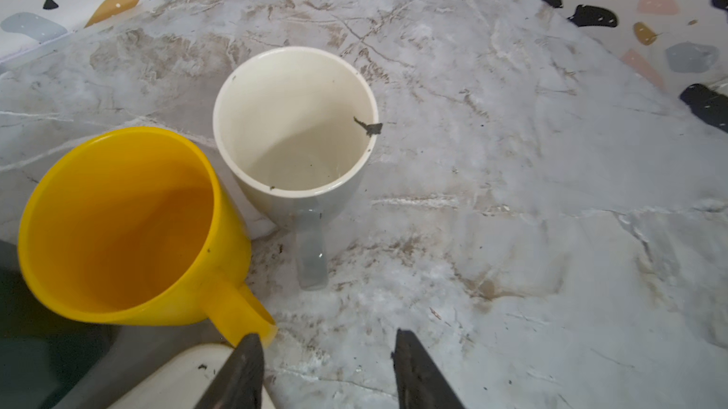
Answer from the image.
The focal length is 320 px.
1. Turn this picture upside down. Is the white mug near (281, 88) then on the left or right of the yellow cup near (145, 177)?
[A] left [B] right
A
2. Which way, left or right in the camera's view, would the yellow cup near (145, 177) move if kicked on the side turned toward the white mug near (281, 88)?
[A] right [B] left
B
